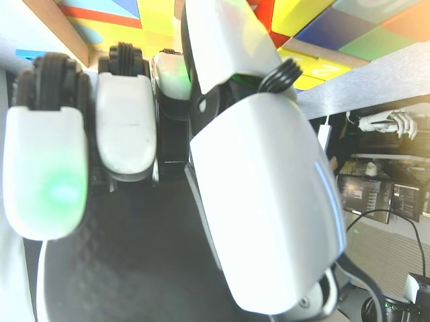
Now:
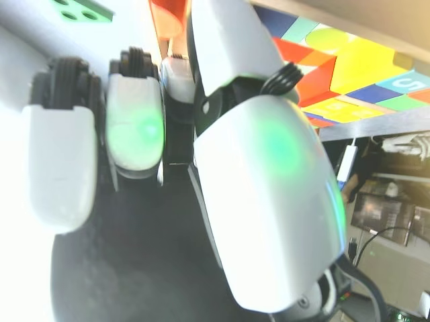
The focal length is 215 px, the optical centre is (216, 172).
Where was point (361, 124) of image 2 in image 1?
[331, 97]
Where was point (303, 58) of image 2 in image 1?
out of view
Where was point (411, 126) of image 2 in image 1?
[388, 95]
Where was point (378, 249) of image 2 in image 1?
[362, 227]
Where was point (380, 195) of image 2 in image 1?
[360, 175]
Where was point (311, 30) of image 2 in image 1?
out of view
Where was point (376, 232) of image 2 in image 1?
[359, 213]
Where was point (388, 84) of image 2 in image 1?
[352, 5]
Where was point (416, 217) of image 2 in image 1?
[395, 194]
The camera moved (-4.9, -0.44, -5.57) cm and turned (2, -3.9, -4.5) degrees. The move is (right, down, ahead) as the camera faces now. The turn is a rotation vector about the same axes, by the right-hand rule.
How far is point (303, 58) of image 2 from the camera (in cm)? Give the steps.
Match in image 1: out of view, so can't triangulate
Estimated depth: about 18.5 cm
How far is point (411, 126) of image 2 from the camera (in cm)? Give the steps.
Match in image 1: (388, 95)
Lens distortion: too large to triangulate
Estimated depth: about 31.8 cm
